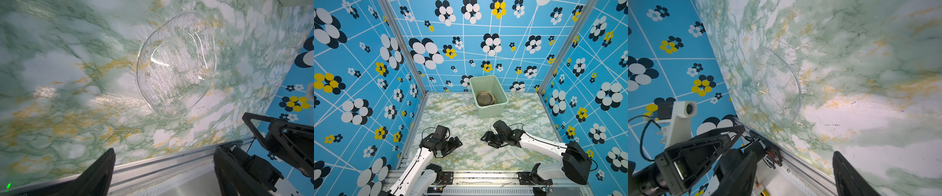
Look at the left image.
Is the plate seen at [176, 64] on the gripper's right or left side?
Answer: Right, as far as I can tell.
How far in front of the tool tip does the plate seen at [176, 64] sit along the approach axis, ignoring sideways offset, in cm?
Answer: Something like 12.0 centimeters.
